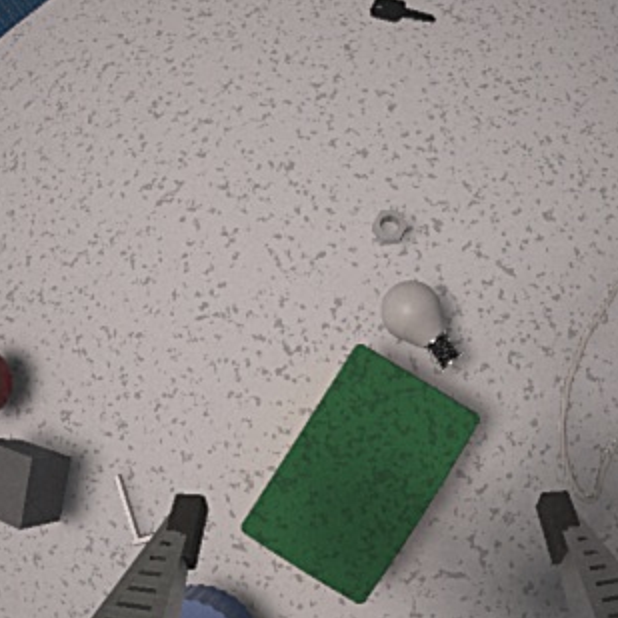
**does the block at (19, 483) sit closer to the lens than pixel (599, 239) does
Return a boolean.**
true

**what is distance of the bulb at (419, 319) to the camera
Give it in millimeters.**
236 mm

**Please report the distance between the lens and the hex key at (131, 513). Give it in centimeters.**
24.9 cm

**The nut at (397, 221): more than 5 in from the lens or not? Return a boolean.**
true

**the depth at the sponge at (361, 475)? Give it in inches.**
8.6 in

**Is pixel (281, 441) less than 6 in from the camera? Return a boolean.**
false

